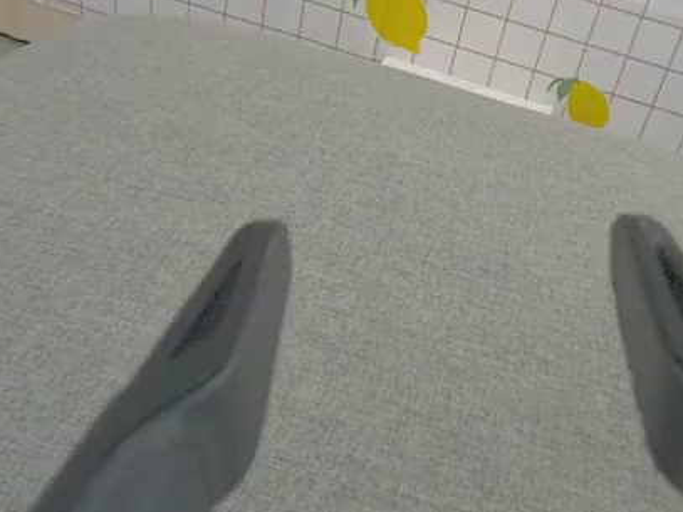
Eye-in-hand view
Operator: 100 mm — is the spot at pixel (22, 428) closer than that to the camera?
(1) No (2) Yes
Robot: (1) No
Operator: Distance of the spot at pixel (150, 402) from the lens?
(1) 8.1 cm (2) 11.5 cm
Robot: (1) 8.1 cm
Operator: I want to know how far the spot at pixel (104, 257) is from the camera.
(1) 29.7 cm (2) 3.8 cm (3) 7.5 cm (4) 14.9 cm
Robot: (1) 29.7 cm
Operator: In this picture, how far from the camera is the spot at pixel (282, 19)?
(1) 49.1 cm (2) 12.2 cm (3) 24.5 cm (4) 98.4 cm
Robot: (4) 98.4 cm
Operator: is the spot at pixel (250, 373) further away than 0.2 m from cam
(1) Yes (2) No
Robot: (2) No
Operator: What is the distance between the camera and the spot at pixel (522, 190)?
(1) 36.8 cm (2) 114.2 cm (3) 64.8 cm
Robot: (1) 36.8 cm
